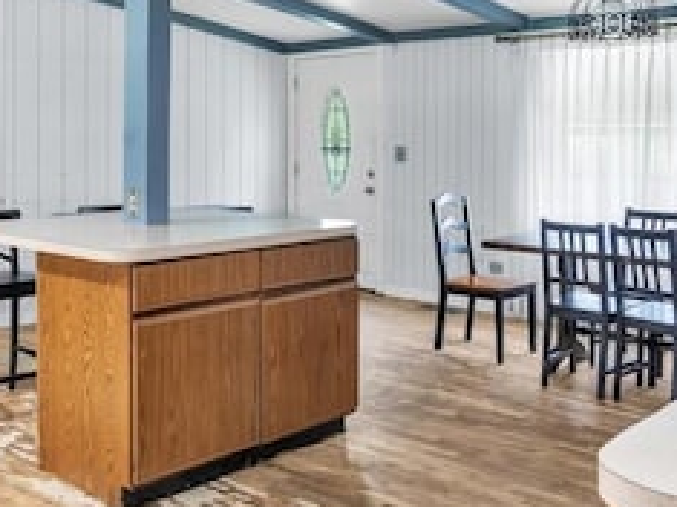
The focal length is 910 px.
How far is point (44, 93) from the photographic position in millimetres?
6354

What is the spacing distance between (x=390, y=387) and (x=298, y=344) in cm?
128

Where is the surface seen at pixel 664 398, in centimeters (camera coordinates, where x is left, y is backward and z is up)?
(-161, -486, -72)

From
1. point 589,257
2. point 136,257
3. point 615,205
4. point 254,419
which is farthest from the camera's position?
point 615,205

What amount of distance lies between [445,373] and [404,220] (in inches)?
101

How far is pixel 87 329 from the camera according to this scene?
128 inches

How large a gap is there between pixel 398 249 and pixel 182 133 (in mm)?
2048

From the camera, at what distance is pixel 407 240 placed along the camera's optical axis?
7.67 m

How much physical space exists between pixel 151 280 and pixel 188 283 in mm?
175

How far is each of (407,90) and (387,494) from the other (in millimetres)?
4587

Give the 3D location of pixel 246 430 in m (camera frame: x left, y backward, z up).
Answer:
(0.37, -3.60, -0.69)

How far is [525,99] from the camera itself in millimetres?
6736

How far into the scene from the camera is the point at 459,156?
721cm

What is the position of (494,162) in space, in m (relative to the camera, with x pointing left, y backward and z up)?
(-1.15, -7.02, 0.70)

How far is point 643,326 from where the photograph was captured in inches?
183

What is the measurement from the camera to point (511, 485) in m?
3.62

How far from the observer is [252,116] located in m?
8.06

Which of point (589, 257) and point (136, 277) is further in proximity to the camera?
point (589, 257)

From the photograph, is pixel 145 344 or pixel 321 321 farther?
pixel 321 321

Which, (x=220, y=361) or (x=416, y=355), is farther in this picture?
(x=416, y=355)

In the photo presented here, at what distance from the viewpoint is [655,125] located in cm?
616

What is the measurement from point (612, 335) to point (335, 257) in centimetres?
183

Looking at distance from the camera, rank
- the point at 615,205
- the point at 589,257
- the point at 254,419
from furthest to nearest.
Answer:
the point at 615,205, the point at 589,257, the point at 254,419
